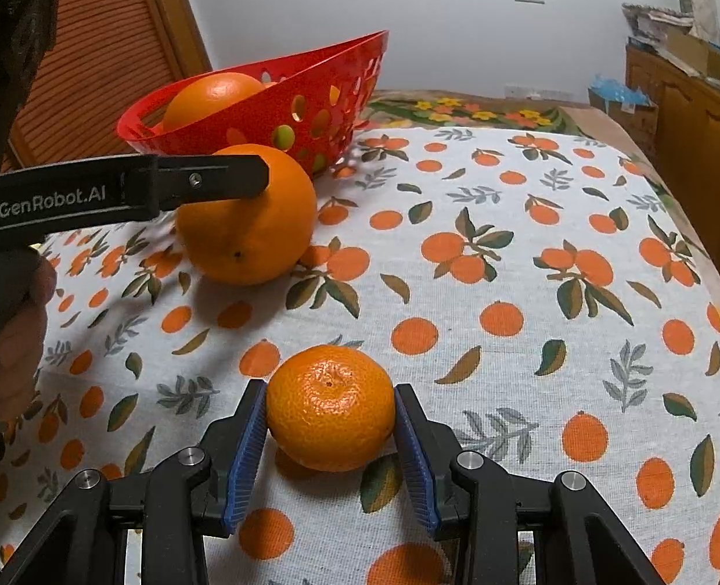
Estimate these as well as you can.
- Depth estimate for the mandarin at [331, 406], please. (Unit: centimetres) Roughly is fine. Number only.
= 10
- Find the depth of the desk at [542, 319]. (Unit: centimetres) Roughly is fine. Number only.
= 15
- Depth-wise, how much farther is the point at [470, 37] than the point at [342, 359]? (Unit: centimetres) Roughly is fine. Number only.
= 143
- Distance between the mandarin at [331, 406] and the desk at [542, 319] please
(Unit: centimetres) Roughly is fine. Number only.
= 11
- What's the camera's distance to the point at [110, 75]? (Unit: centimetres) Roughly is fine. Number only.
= 76
